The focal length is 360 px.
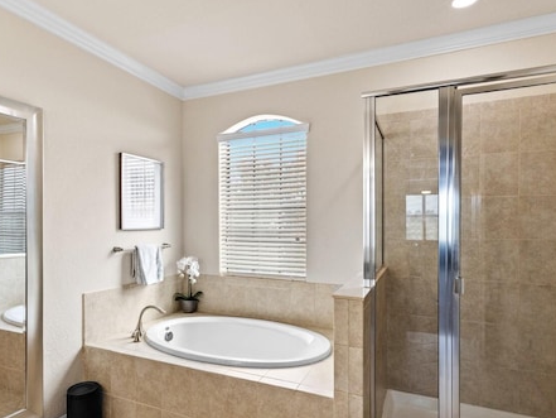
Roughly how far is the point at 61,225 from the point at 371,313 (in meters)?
1.95

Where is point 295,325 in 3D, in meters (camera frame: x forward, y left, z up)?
(2.96, -0.13, -0.95)

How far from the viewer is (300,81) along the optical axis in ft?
9.97

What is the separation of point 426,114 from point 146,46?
194 centimetres

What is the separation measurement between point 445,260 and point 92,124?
94.6 inches

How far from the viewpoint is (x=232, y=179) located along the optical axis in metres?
3.29

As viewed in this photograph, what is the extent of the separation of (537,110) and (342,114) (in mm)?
1209

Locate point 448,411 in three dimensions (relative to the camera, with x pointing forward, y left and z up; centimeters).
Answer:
(194, -88, -106)

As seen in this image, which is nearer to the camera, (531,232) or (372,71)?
(531,232)

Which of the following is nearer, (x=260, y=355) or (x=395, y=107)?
(x=395, y=107)

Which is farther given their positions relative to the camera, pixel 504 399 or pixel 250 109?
pixel 250 109

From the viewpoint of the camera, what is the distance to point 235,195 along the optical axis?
3.28 metres

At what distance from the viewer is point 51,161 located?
2.17 metres

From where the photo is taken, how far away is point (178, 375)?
2.09 metres

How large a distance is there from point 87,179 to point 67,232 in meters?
0.40

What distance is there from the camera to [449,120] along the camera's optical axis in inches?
79.0

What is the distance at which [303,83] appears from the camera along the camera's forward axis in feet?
9.95

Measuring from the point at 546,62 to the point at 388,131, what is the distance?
3.60 ft

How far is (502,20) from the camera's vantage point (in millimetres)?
2456

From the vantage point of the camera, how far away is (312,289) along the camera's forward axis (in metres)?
2.95

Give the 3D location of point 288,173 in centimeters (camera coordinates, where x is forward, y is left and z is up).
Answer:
(309, -7, 29)
